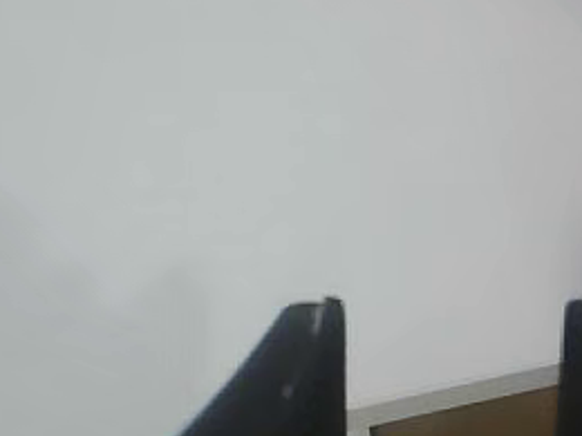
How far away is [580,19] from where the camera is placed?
1.311ft

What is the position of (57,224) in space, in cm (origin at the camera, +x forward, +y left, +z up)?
(39.5, 7.9, -0.1)

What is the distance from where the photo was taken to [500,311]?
34.7 cm

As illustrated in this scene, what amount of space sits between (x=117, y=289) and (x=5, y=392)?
0.045 m

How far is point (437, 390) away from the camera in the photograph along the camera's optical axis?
0.338 metres

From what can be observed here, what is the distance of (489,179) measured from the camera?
1.220ft

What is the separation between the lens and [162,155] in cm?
40.2

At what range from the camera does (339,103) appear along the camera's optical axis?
40.0 cm

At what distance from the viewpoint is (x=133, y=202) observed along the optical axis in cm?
39.4

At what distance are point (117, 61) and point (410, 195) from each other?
0.131m

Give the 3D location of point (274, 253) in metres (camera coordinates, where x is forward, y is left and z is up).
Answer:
(0.373, 0.005, -0.012)

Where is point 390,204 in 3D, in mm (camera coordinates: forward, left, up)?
(374, -34, 4)

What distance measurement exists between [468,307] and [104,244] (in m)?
0.126

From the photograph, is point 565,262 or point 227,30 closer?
point 565,262

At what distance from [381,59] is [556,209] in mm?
91

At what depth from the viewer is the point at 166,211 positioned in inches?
15.34

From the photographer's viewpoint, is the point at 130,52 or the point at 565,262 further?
the point at 130,52

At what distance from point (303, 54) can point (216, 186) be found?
0.208 ft

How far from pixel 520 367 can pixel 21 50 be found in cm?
23.1

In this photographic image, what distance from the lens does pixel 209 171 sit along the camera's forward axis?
0.395m
